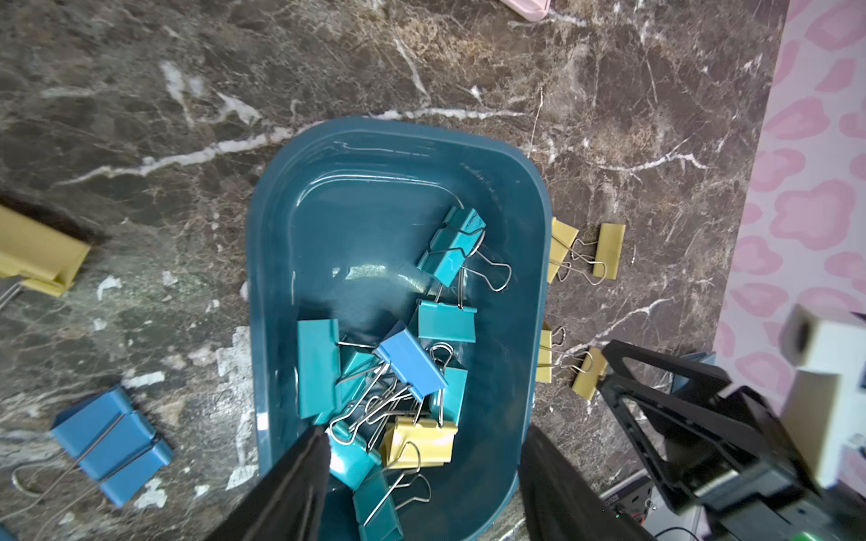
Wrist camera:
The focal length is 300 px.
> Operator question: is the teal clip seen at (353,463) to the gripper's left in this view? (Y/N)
Y
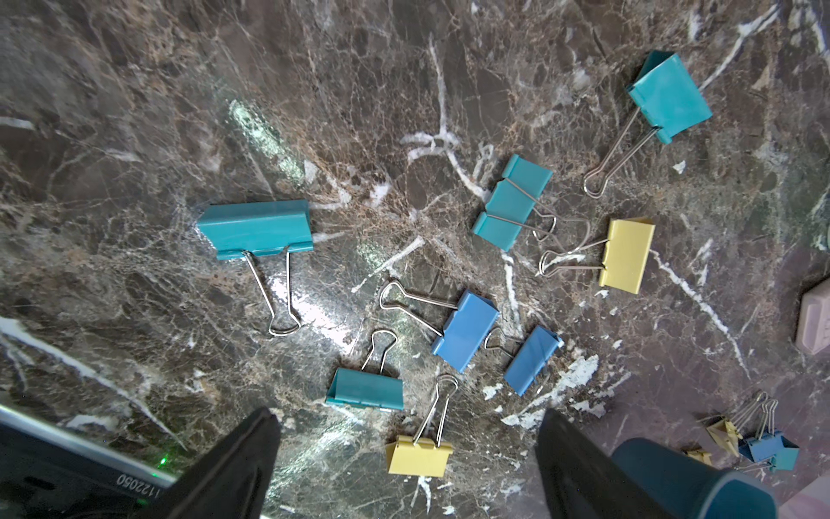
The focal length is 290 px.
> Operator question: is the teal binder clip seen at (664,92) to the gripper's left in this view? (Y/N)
N
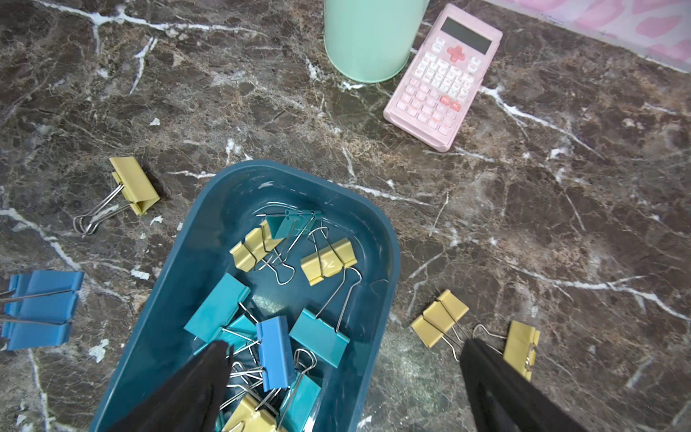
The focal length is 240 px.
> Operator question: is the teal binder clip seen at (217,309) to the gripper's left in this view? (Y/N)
Y
